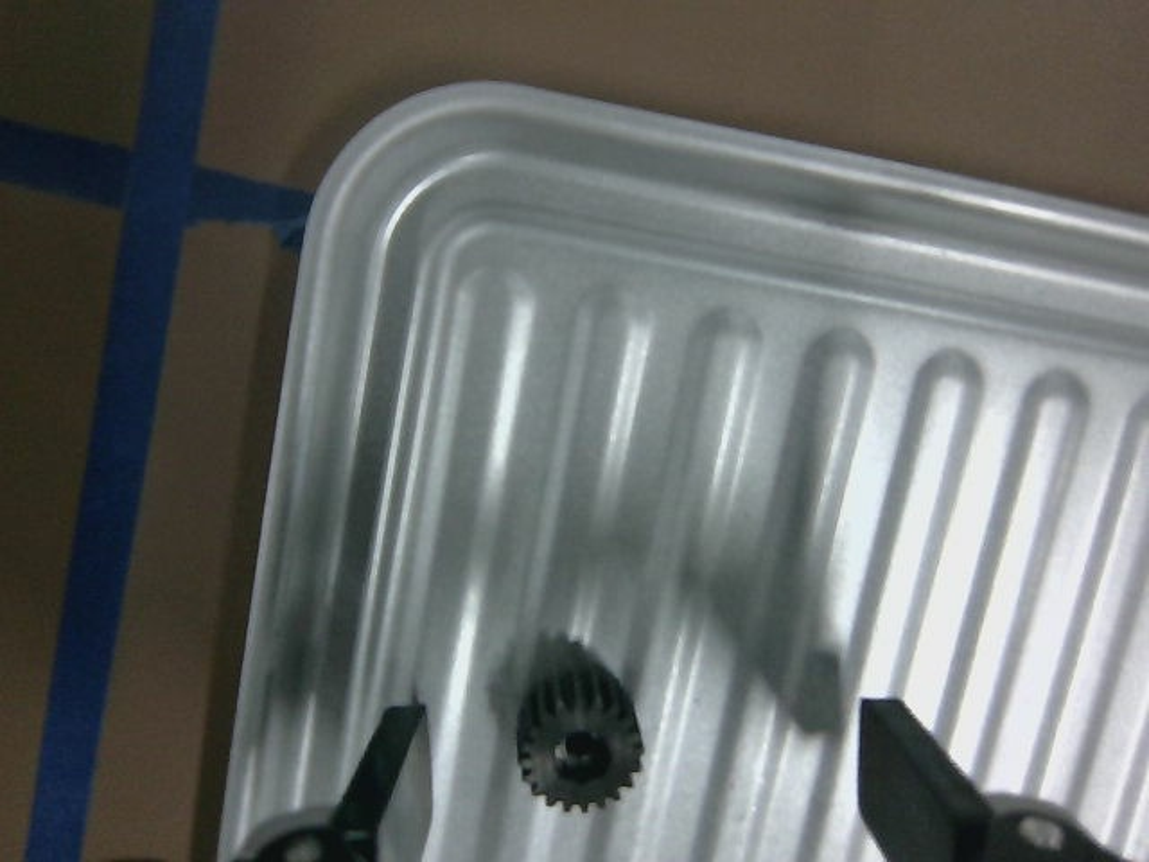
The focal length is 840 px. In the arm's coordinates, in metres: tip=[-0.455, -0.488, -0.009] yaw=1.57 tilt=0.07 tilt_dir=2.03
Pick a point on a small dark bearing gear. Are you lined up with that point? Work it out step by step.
Small dark bearing gear: at (580, 740)
Where the gripper would land: (639, 731)
Gap right in the image ≈ -0.012 m
Gap up in the image ≈ 0.007 m
Image right, in the arm's axes = (cos(yaw), sin(yaw)) = (cos(1.57), sin(1.57)) = (0.001, 1.000)
Image up, in the arm's axes = (-sin(yaw), cos(yaw)) = (-1.000, 0.001)
Move = gap right * image right + gap up * image up = -0.012 * (0.001, 1.000) + 0.007 * (-1.000, 0.001) = (-0.007, -0.012) m
New position = tip + move = (-0.455, -0.488) + (-0.007, -0.012) = (-0.462, -0.500) m
Distance to move = sqrt((-0.007)^2 + (-0.012)^2) = 0.014 m
Lined up (within 0.02 m)? 0.014 < 0.02, so yes
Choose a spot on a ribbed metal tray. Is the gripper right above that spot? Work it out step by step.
Ribbed metal tray: at (776, 421)
Where the gripper would land: (639, 731)
Gap right in the image ≈ 0.024 m
Gap up in the image ≈ 0.060 m
Image right, in the arm's axes = (cos(yaw), sin(yaw)) = (cos(1.57), sin(1.57)) = (0.001, 1.000)
Image up, in the arm's axes = (-sin(yaw), cos(yaw)) = (-1.000, 0.001)
Move = gap right * image right + gap up * image up = 0.024 * (0.001, 1.000) + 0.060 * (-1.000, 0.001) = (-0.060, 0.024) m
New position = tip + move = (-0.455, -0.488) + (-0.060, 0.024) = (-0.515, -0.464) m
Distance to move = sqrt((-0.060)^2 + 0.024^2) = 0.065 m
Lined up (within 0.02 m)? 0.065 >= 0.02, so no
